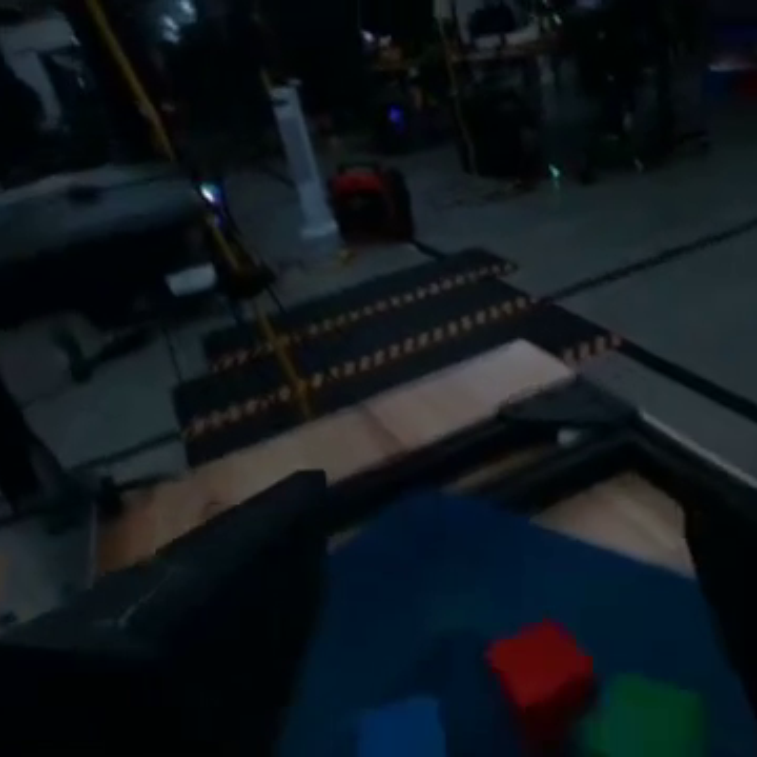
Operator: Is the green cube located at (644, 724) too far for the gripper's fingertips, given they can travel 8 cm at most?
Robot: Yes
Operator: Will a move to the left bring the gripper farther from the red block located at (537, 661)?
Robot: Yes
Operator: up or down in the image to move the gripper toward the red block located at (537, 661)?
Robot: Down
Operator: If the gripper moves 6 cm forward, will its fingertips overshoot the red block located at (537, 661)?
Robot: No
